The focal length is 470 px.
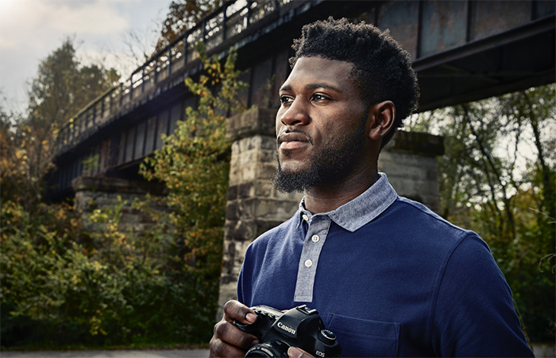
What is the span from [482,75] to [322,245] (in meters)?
6.05

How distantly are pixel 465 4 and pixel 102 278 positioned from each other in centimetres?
683

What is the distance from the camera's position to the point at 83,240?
12062mm

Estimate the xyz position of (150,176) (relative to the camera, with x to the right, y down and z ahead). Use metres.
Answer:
(-2.71, -0.06, 10.05)

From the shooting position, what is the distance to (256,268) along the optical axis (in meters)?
1.67

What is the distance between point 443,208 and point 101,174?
450 inches

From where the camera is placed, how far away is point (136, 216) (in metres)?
13.8

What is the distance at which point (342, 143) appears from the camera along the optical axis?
1484mm

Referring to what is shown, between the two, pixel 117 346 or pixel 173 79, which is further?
pixel 173 79

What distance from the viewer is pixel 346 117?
149 centimetres

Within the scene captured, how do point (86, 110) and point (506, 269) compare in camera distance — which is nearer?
point (506, 269)

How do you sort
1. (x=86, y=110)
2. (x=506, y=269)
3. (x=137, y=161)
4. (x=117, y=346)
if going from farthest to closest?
(x=86, y=110)
(x=137, y=161)
(x=506, y=269)
(x=117, y=346)

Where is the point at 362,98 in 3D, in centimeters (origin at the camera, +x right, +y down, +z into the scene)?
(27, -26, 151)

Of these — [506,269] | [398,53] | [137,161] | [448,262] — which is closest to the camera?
[448,262]

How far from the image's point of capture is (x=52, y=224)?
11.6m

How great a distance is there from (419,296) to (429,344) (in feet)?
0.43

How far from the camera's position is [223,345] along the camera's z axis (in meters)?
1.36

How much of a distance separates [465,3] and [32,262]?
24.5ft

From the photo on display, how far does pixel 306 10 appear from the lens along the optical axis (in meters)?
7.35

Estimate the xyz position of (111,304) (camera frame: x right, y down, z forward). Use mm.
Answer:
(-2717, 2043, 7723)

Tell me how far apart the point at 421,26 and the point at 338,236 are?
5.73 m

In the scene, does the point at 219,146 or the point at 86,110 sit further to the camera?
the point at 86,110

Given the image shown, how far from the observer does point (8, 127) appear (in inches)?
656
